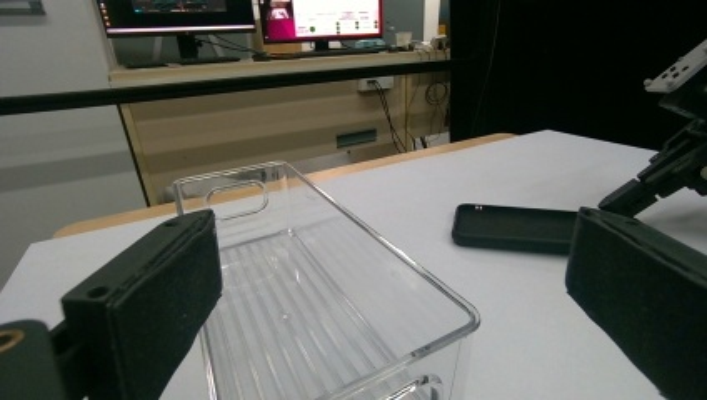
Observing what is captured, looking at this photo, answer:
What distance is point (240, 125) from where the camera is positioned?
145.7 cm

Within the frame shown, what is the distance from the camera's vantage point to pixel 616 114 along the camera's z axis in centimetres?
125.4

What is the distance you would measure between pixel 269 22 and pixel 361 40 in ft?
1.618

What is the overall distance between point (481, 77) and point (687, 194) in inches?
48.18

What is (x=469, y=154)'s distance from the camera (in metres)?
0.579

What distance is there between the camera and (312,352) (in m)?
0.222

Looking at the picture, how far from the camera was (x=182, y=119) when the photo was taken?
1.346 m

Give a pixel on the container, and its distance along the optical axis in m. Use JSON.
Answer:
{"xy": [317, 284], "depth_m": 0.286}

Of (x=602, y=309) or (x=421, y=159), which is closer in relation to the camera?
(x=602, y=309)

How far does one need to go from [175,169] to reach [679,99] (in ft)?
4.788

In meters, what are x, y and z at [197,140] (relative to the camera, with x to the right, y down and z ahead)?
(-0.609, -0.228, 1.399)

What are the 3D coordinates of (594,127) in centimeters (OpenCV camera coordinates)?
(90.0, -27.1, 134.7)

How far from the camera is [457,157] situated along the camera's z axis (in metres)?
0.571

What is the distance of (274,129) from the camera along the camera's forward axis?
1.527m

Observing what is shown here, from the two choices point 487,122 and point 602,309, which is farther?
point 487,122

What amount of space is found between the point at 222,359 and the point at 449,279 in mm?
173

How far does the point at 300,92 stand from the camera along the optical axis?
1.518 meters
